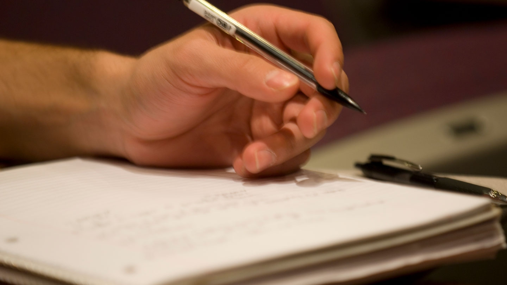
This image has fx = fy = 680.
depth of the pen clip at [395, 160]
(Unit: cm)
41.9
